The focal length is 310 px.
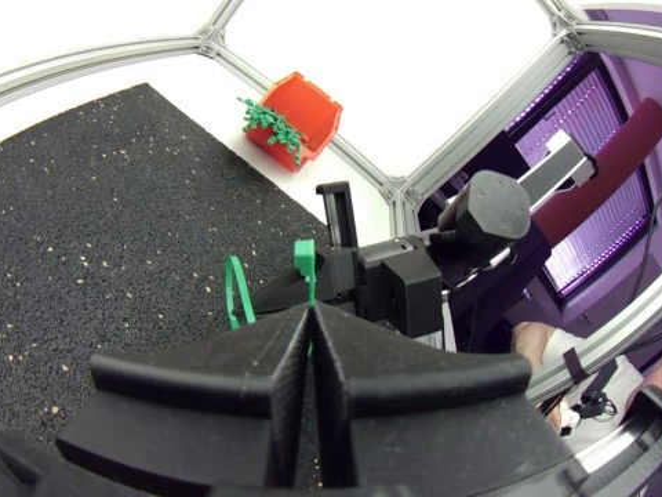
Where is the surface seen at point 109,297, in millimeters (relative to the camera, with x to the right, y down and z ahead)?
(-192, 47, 222)

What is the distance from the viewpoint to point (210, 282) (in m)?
0.312

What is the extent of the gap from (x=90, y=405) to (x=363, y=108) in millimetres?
858

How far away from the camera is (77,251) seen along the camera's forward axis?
21.8 centimetres

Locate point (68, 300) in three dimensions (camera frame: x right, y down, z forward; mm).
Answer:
(-216, 49, 190)

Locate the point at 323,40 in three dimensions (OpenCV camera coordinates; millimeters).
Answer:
(-12, -533, 679)

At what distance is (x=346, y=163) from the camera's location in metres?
0.835

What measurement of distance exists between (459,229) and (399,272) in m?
0.091

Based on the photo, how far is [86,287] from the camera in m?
0.208

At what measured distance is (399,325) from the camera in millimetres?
206

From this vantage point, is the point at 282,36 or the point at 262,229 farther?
the point at 282,36

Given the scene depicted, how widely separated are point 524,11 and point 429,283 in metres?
0.854

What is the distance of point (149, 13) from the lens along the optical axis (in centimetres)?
40.9

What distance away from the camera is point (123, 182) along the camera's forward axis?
29.5cm

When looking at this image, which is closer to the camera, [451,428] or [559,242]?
[451,428]

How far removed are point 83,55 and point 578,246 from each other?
4.151m

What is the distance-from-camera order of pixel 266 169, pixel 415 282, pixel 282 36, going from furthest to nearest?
pixel 282 36 > pixel 266 169 > pixel 415 282

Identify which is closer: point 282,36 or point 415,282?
point 415,282

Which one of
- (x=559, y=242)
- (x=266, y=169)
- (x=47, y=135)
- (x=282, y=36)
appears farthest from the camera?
(x=559, y=242)

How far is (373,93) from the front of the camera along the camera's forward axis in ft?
2.466

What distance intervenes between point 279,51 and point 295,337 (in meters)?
0.846

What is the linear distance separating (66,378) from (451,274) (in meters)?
0.333

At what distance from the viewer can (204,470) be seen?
2.8cm
